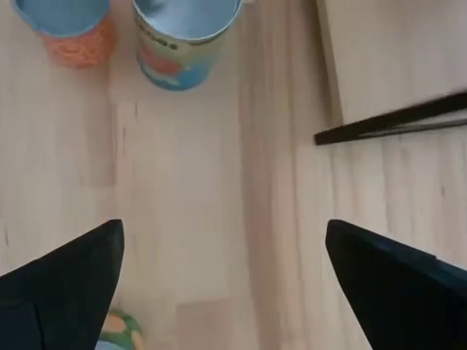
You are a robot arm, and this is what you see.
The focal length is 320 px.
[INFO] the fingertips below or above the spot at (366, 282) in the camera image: above
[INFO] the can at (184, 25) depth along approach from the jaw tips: 11.0 cm
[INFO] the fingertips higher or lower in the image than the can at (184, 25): lower
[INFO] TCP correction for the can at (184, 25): 2.0 cm to the left, 7.4 cm up
